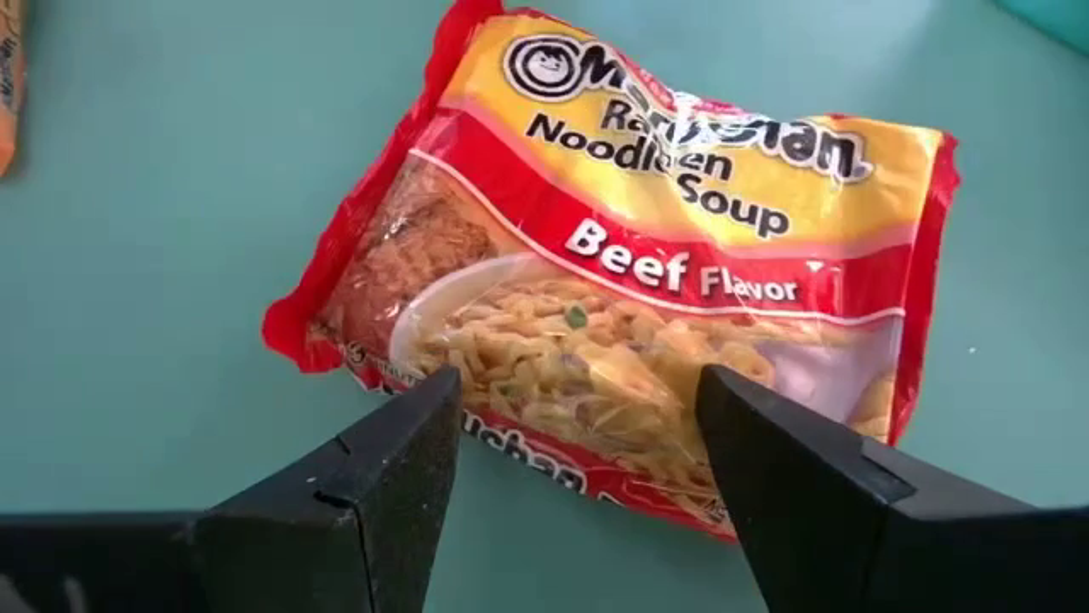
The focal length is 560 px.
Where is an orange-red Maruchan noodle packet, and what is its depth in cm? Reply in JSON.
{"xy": [599, 235], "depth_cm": 12.4}
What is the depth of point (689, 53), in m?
0.19
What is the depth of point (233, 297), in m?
0.16
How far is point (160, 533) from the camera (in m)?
0.03
